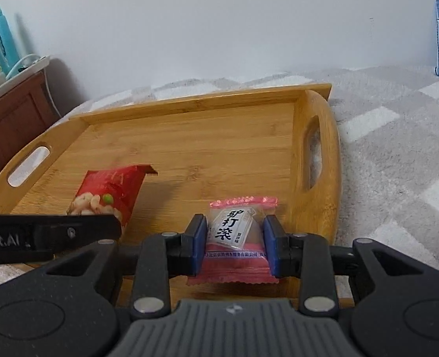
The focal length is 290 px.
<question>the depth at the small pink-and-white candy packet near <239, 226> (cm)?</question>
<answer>13.9 cm</answer>
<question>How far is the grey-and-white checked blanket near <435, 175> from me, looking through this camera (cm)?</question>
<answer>18.9 cm</answer>
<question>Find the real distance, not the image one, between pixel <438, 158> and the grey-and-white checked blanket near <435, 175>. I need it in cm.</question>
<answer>2.5 cm</answer>
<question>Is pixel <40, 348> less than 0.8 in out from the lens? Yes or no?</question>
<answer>No</answer>
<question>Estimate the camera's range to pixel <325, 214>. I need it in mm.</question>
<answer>148 mm</answer>
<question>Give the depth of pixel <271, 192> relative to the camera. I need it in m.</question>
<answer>0.210 m</answer>
